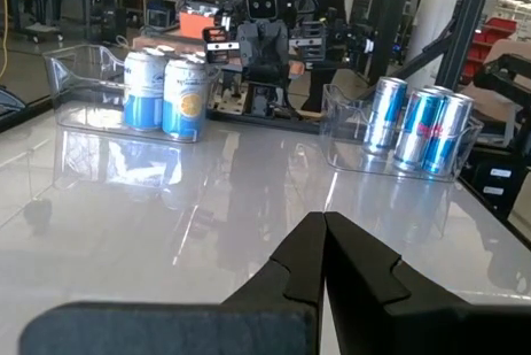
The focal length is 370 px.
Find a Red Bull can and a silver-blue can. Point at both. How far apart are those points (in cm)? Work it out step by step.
Red Bull can: at (427, 99), depth ≈ 63.3 cm
Silver-blue can: at (145, 63), depth ≈ 58.8 cm
Difference in the image plane ≈ 46.7 cm
Depth difference = 63.3 - 58.8 = 4.5 cm
Distance = √(difference in the image plane² + depth difference²) = √(46.7² + 4.5²) = 46.9 cm
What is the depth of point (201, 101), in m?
0.62
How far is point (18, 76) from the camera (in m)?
3.50
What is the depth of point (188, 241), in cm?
36.4
